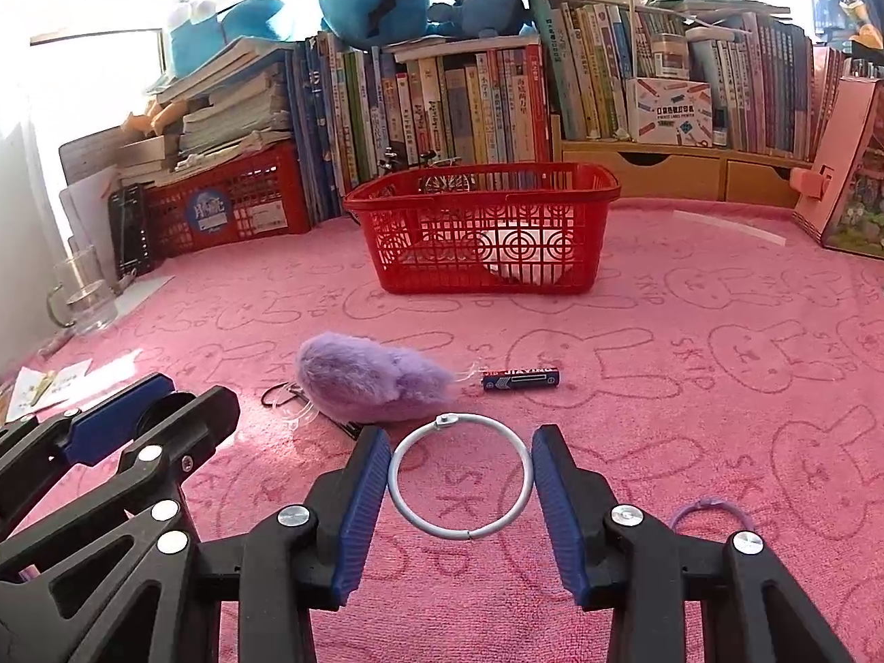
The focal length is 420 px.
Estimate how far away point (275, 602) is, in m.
0.05
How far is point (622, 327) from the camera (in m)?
0.28
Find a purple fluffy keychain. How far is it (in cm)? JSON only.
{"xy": [370, 381], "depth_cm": 16.5}
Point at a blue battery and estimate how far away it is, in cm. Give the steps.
Location: (521, 378)
Edges: (481, 382), (560, 378)
Span in pixels = √((560 - 481)² + (382 - 378)²) = 79 px
Physical span ≈ 4.4 cm
Distance = focal length · physical span / span in pixels = 420 · 4.4 / 79 = 23.4 cm
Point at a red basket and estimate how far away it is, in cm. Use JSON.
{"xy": [486, 227], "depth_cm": 29.6}
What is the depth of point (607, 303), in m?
0.31
